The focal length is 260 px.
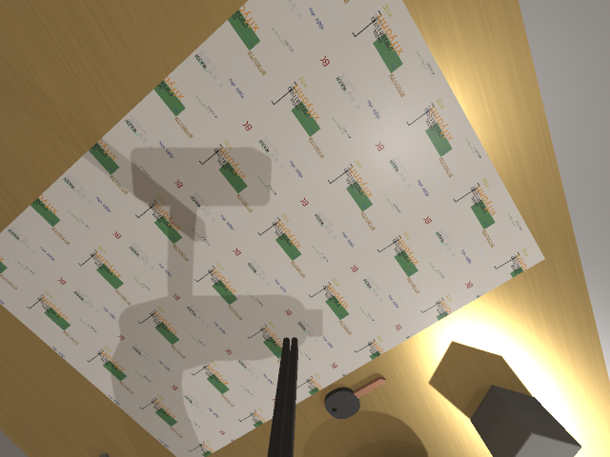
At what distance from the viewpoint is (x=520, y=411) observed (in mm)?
161

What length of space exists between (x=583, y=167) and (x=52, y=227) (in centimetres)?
31.0

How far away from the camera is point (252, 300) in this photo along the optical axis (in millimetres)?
165

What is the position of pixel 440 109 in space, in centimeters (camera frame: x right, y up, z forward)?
(7.2, 6.3, 13.5)

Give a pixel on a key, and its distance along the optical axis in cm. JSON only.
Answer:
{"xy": [349, 399], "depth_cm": 18.0}

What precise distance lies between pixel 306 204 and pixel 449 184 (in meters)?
0.08

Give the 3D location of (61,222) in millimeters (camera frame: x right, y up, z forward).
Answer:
(-146, 4, 153)

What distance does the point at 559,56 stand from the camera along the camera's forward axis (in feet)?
0.42

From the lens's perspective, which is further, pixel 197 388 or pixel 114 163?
pixel 197 388

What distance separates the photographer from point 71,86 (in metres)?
0.14

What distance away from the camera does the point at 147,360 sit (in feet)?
0.58

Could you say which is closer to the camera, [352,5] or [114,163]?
[352,5]

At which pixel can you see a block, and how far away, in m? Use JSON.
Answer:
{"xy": [520, 427], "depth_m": 0.153}

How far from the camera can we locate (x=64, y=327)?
17.2cm

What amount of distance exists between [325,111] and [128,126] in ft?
0.35

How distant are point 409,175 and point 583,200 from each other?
103 millimetres

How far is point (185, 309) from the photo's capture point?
0.17 m

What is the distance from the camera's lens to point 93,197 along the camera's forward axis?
14.9cm
